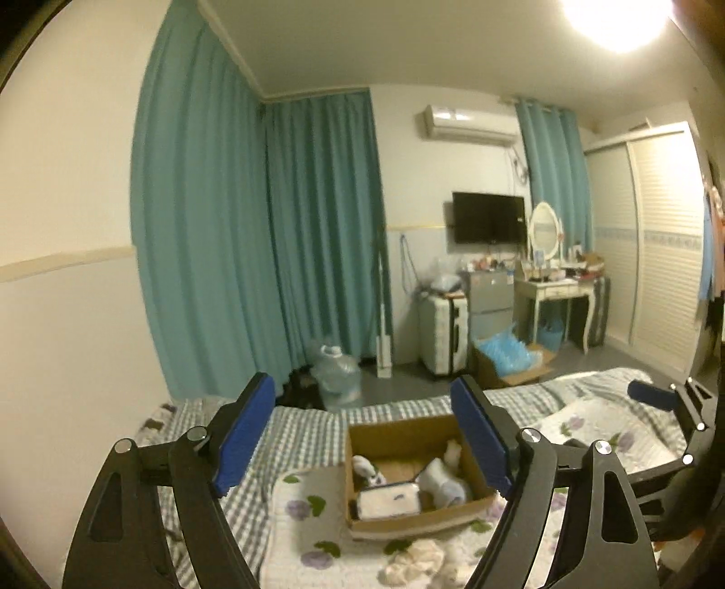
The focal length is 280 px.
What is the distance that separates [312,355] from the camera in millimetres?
2312

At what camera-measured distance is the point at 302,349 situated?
7.795 ft

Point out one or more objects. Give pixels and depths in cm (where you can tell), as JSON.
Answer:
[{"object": "white-grey sock", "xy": [442, 480], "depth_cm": 39.1}, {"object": "green band", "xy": [367, 466]}, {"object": "open cardboard box", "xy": [417, 521], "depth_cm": 28.9}, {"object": "white pack", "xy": [389, 498], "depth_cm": 30.7}, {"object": "wardrobe", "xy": [657, 253]}]

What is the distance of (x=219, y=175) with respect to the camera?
1.22m

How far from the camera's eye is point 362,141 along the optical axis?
206.4 cm

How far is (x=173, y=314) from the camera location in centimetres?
85.1

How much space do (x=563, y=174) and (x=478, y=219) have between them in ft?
3.92

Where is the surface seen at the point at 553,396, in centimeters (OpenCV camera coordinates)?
(51.8, 24.3, 58.8)

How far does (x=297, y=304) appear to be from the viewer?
2.29m

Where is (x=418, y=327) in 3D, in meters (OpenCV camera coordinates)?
(0.491, 0.187, 2.326)

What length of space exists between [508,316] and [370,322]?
1.13m

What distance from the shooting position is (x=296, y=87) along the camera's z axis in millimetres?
1803

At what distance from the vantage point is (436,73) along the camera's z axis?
1.67 meters

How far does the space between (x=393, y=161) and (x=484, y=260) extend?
1101mm

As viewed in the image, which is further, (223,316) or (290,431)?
(223,316)

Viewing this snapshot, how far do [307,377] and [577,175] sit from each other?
3.25 meters

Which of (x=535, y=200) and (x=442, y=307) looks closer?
(x=442, y=307)

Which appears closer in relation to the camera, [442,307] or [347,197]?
[442,307]
